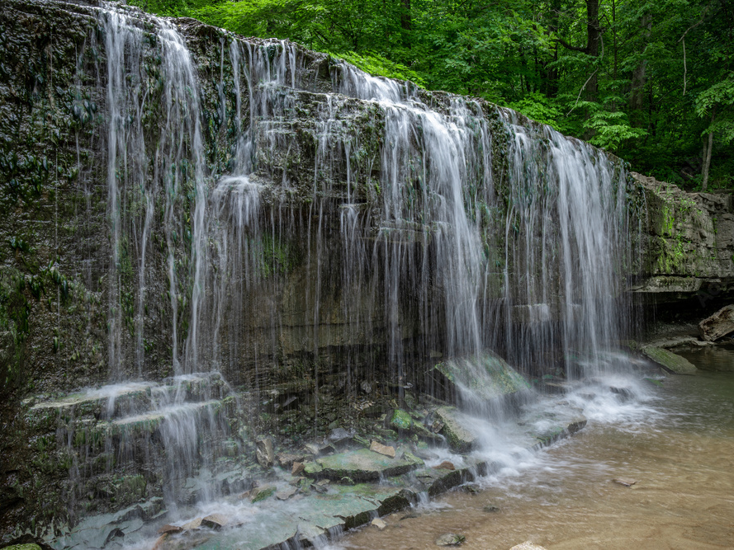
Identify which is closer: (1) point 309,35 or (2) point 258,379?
(2) point 258,379

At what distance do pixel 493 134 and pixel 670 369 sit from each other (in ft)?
22.7

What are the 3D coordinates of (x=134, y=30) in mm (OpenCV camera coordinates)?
(-2292, -2418, 4747)

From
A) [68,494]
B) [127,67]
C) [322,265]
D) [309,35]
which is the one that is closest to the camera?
[68,494]

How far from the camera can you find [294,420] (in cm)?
559

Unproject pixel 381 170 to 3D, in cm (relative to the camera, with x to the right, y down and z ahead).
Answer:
(19, -133, 601)

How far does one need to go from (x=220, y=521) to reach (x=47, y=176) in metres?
3.37

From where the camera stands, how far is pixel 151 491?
4243 mm

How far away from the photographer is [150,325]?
15.5 ft

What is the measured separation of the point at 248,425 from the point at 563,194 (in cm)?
690

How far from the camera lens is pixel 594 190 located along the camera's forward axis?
971cm

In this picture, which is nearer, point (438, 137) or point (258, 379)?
point (258, 379)

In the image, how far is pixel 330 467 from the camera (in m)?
4.94

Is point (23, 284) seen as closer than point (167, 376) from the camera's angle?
Yes

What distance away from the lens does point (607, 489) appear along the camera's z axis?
4.90m

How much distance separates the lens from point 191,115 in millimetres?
5105

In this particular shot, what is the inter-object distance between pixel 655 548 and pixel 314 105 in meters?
5.53

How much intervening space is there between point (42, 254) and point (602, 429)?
285 inches

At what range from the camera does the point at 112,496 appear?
406 cm

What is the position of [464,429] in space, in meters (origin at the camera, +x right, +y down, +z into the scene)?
(1.23, 1.94, 5.96)

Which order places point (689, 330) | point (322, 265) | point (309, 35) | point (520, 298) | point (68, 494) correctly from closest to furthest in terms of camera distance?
point (68, 494) < point (322, 265) < point (520, 298) < point (309, 35) < point (689, 330)

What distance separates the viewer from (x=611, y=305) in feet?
33.7

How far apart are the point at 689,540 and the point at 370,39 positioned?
11626 millimetres
